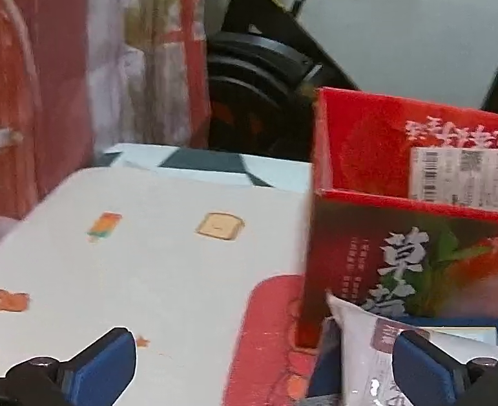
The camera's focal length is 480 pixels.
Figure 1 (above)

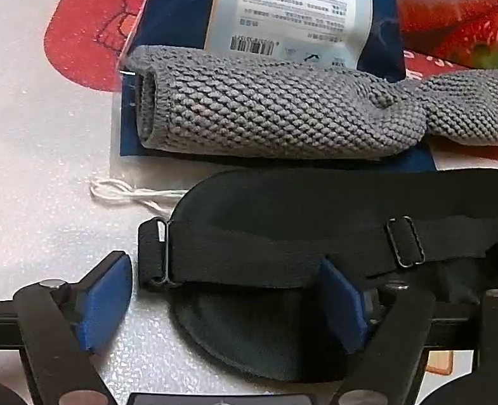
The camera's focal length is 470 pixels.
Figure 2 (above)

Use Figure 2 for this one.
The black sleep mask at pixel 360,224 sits 19 cm from the camera.
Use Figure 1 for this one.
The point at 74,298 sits 37 cm from the camera.
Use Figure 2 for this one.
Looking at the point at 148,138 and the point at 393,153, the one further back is the point at 393,153.
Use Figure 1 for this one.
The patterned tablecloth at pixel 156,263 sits 42 cm from the camera.
